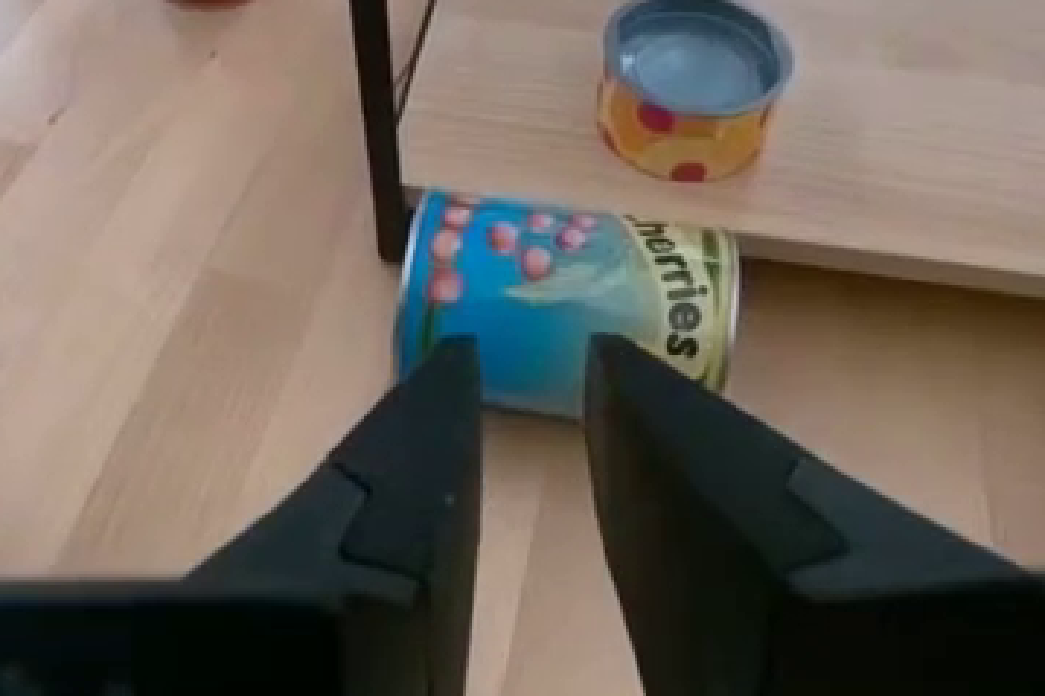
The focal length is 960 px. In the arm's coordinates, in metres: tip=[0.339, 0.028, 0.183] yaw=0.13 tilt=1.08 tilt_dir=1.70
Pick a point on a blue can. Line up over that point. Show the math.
Blue can: pixel (531, 275)
Where the gripper would land: below the image
Offset right in the image ≈ 0.009 m
Offset up in the image ≈ 0.119 m
Image right, in the arm's axes = (cos(yaw), sin(yaw)) = (cos(0.13), sin(0.13)) = (0.992, 0.130)
Image up, in the arm's axes = (-sin(yaw), cos(yaw)) = (-0.130, 0.992)
Move = offset right · image right + offset up · image up = 0.009 · (0.992, 0.130) + 0.119 · (-0.130, 0.992) = (-0.007, 0.119) m
New position = tip + move = (0.339, 0.028) + (-0.007, 0.119) = (0.332, 0.147) m
Distance to move = √((-0.007)² + 0.119²) = 0.119 m
Lined up before the move (within 0.02 m)? 0.119 ≥ 0.02, so no
